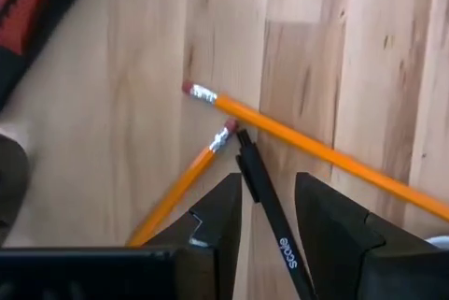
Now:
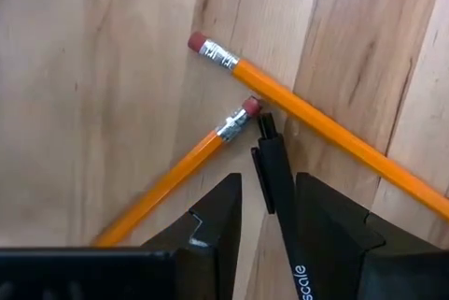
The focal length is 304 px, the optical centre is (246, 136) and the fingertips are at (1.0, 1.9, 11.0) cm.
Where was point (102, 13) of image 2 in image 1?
[119, 75]
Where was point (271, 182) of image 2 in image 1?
[253, 178]
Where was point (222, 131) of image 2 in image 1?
[212, 145]
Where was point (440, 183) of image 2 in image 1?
[376, 163]
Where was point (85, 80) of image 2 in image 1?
[110, 123]
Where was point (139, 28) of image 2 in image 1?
[146, 82]
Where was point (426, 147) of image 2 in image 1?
[360, 138]
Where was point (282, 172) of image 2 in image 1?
[260, 171]
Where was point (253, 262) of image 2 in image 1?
[248, 257]
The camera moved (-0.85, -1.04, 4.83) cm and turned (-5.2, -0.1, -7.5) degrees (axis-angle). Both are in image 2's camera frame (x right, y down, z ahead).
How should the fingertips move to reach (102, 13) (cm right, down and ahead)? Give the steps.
In image 1: (119, 75)
Lens distortion: small
Without the rotation = (119, 75) rotated by (5.2, 0.1, 7.5) degrees = (128, 29)
Parallax in x = 128 - 102 = 26 px
Pixels from centre = 128 - 246 = -118 px
Depth = (focal length * move right - pixels from centre * move ahead) / parallax = (304 * (-0.85) - (-118) * 4.83) / 26 = (-258.4 - (-569.94)) / 26 = 311.54 / 26 = 12.0 cm
Right of the camera = (x - centre x) * depth / focal length = (102 - 246) * 12.0 / 304 = -5.7 cm
Down from the camera = (y - centre y) * depth / focal length = (13 - 136) * 12.0 / 304 = -4.9 cm
From the fingertips = (right, down, depth) - fingertips = (-5.7, -4.9, 12.0) - (1.0, 1.9, 11.0) = (-6.7, -6.8, 1.0) cm
If I closed now, would that point be between the fingertips? no
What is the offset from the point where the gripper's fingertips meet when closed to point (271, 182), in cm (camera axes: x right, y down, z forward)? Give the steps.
In image 1: (253, 178)
Lens distortion: small
Without the rotation = (253, 178) rotated by (5.2, 0.1, 7.5) degrees = (250, 151)
Parallax in y = 151 - 182 = -31 px
Pixels from centre = 151 - 136 = 15 px
Depth = (focal length * move down - pixels from centre * move ahead) / parallax = (304 * (-1.04) - 15 * 4.83) / (-31) = (-316.16 - 72.45) / (-31) = -388.61 / (-31) = 12.5 cm
Right of the camera = (x - centre x) * depth / focal length = (271 - 246) * 12.5 / 304 = 1.0 cm
Down from the camera = (y - centre y) * depth / focal length = (182 - 136) * 12.5 / 304 = 1.9 cm
From the fingertips = (right, down, depth) - fingertips = (1.0, 1.9, 12.5) - (1.0, 1.9, 11.0) = (0.0, 0.0, 1.5) cm
If I closed now, would that point be between the fingertips? maybe
